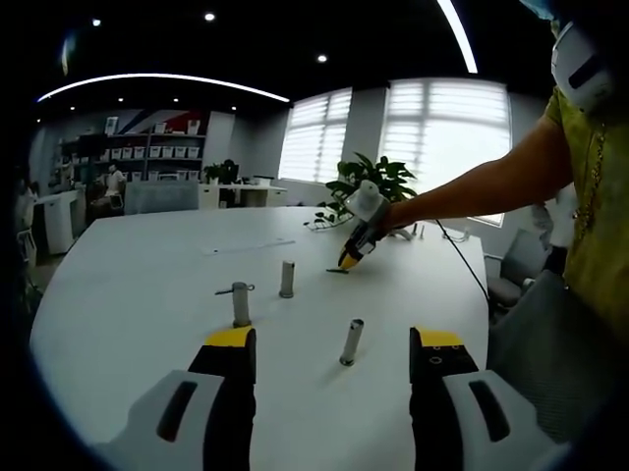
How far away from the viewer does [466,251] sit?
2.966 ft

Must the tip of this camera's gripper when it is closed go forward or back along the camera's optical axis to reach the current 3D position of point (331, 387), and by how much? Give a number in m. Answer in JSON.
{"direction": "forward", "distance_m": 0.061}

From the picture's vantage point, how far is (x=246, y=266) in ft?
1.370

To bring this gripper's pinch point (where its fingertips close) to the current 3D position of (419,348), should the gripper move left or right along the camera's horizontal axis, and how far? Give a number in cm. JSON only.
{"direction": "right", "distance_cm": 3.8}

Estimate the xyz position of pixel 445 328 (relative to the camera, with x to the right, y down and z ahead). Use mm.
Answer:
(198, 153, 292)

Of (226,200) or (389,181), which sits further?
(226,200)

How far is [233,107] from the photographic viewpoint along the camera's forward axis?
411.8 centimetres

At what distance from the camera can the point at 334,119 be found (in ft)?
10.257

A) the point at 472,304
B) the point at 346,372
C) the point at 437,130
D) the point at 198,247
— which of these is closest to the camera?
the point at 346,372

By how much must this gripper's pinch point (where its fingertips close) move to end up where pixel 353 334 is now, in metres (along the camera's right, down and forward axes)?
(0.021, 0.041, 0.084)

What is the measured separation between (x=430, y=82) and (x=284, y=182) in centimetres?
321.0

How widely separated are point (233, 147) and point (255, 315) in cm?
554.7

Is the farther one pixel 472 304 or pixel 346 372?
pixel 472 304

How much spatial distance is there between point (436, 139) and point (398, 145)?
529mm

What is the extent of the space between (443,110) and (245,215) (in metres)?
2.530

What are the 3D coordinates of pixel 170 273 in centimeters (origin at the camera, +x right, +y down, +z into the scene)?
(-31.2, 6.7, 31.4)

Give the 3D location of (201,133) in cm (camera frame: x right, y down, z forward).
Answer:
(-313.2, -257.4, 388.6)

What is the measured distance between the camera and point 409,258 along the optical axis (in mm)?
649

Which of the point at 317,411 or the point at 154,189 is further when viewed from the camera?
the point at 154,189

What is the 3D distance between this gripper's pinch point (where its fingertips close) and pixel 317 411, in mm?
107

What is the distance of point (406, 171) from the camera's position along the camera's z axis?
2.714 ft

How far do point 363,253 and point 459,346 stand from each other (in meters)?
0.360

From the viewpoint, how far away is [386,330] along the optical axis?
28.4 centimetres

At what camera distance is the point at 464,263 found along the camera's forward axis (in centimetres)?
69.2

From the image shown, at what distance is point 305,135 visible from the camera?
363.2 cm

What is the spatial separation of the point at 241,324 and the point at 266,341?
0.042 meters

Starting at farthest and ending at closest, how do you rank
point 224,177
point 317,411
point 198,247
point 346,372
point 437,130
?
point 224,177 > point 437,130 > point 198,247 > point 346,372 > point 317,411
